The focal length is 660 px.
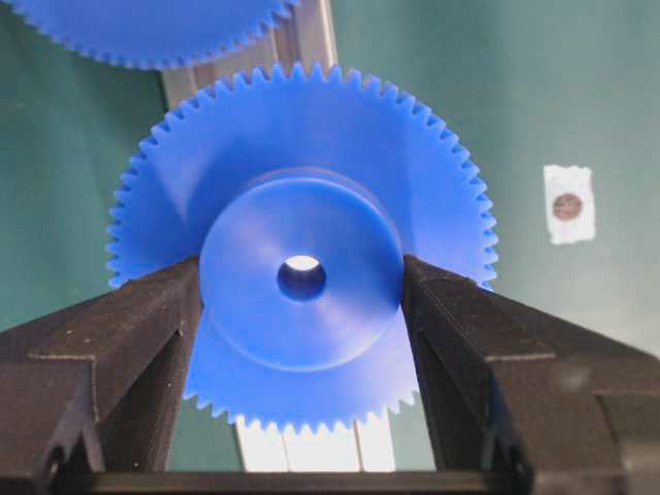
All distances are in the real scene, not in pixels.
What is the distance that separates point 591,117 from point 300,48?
0.358 ft

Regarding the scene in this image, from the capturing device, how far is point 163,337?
0.126 meters

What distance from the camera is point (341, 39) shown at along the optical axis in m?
0.242

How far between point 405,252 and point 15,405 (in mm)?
103

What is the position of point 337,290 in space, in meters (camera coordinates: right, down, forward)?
(0.005, 0.011, 0.155)

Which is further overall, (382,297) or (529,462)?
(382,297)

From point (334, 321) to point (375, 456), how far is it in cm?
13.8

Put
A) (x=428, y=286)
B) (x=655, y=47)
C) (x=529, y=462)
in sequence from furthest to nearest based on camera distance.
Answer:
(x=655, y=47)
(x=428, y=286)
(x=529, y=462)

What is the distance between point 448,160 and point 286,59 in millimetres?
105

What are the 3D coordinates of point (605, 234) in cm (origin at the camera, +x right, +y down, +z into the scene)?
(10.8, -0.3, 24.5)

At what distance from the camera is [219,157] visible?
15.9cm

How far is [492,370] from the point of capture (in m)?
0.094

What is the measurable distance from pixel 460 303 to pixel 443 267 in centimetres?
4.9

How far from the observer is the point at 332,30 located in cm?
24.1

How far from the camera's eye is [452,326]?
0.367 feet

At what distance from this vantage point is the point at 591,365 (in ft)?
0.299

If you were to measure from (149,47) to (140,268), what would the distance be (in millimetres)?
73

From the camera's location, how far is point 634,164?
240 mm

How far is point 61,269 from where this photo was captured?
26.8 cm

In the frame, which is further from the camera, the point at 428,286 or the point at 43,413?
the point at 428,286

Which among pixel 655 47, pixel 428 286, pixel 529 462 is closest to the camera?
pixel 529 462

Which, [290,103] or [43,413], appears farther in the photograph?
[290,103]

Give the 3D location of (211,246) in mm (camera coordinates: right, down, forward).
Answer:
(-24, 1, 151)
